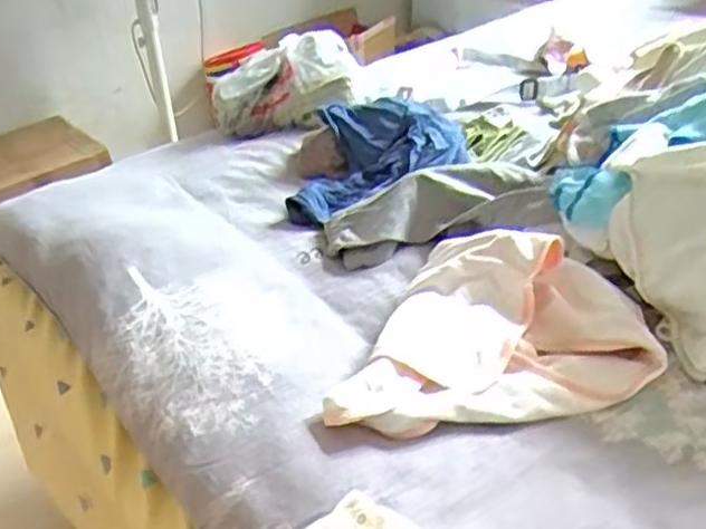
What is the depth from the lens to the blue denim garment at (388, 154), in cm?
96.8
